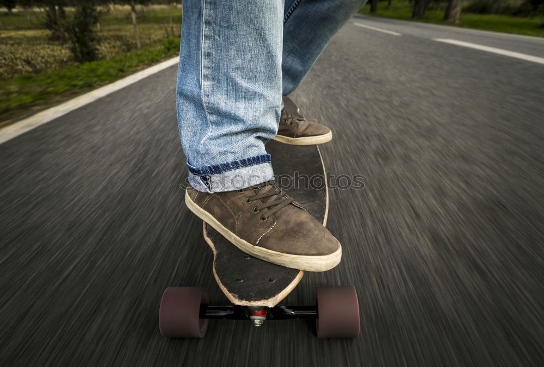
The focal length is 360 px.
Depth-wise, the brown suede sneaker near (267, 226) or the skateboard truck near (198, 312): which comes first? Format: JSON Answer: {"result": "skateboard truck"}
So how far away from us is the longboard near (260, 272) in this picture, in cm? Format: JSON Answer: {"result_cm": 51.9}
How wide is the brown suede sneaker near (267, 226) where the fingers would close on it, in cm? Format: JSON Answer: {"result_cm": 10.9}
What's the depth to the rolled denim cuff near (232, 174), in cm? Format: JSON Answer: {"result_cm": 60.6}
